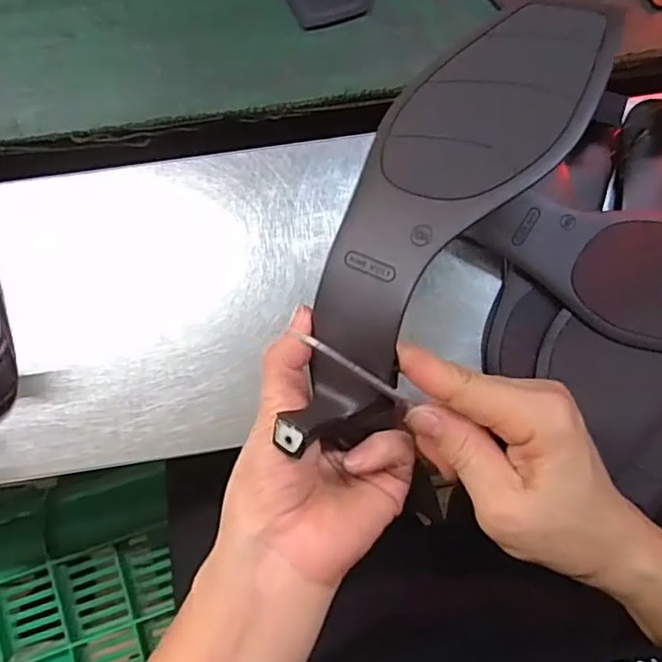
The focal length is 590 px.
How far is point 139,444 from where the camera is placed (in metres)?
0.396

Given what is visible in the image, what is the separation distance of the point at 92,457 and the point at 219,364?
0.098 meters

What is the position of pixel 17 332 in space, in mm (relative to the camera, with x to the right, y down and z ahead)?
(-204, -1, 410)

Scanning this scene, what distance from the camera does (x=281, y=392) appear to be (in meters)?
0.285

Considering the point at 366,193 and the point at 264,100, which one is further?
the point at 264,100

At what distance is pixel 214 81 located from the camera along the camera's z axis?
1.430 feet

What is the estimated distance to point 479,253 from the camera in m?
0.387

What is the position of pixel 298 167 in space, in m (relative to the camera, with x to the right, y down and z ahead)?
(-0.021, -0.114, 0.404)

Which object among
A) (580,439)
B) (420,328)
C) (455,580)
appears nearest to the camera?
(580,439)

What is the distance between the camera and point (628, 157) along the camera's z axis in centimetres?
37.7

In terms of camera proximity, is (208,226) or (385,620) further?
(208,226)

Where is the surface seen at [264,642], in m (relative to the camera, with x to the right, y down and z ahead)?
(-0.026, 0.129, 0.266)

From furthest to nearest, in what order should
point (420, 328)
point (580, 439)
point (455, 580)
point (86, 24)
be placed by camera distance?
point (86, 24) > point (420, 328) > point (455, 580) > point (580, 439)

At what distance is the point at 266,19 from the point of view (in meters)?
0.437

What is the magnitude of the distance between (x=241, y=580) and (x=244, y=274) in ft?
0.663

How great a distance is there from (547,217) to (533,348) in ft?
0.275

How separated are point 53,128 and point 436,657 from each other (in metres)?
0.432

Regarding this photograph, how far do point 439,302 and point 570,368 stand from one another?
3.64 inches

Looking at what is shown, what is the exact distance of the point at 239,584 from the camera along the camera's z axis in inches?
10.48

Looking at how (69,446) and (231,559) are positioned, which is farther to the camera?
(69,446)

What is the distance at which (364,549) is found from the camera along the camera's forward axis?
27.7cm

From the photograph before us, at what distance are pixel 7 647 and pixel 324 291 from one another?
0.539 metres

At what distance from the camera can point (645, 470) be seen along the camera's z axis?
0.357 meters
